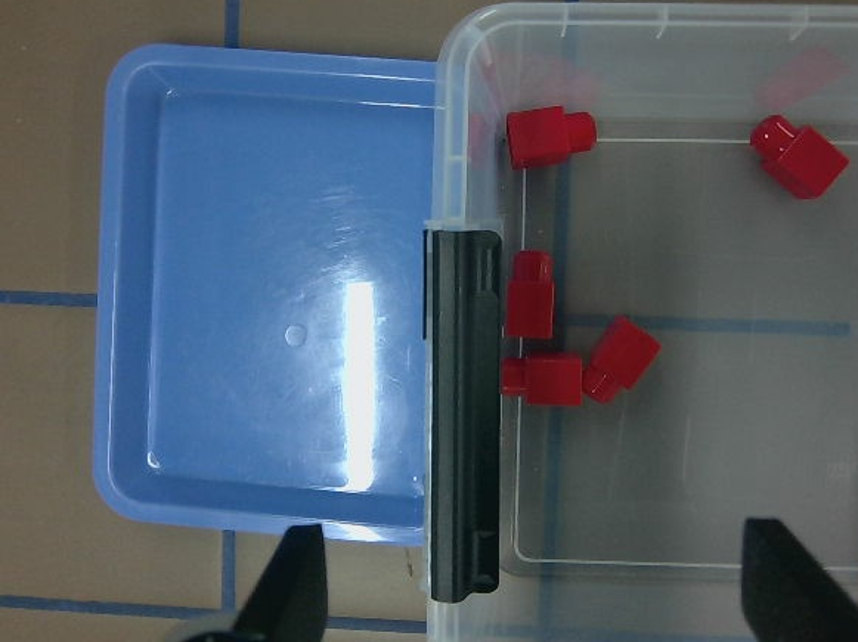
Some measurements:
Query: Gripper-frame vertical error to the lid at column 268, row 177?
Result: up 10.0 cm
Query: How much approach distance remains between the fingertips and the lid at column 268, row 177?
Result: 33.3 cm
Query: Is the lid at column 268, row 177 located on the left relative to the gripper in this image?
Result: yes
